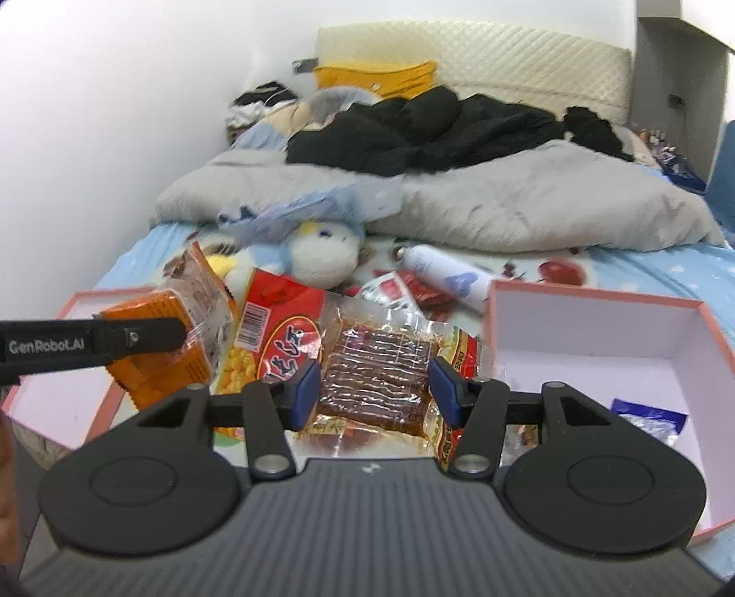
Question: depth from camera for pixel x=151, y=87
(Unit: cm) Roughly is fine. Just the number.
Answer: 106

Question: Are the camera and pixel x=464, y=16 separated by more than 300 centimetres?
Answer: nope

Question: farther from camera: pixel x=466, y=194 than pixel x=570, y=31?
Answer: nope

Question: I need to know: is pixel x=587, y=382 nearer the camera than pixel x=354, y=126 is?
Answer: yep

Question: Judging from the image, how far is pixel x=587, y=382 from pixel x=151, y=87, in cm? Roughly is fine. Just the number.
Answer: 174

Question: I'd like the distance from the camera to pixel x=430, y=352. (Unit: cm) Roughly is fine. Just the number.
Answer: 16

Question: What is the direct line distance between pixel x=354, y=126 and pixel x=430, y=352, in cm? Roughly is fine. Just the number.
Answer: 74

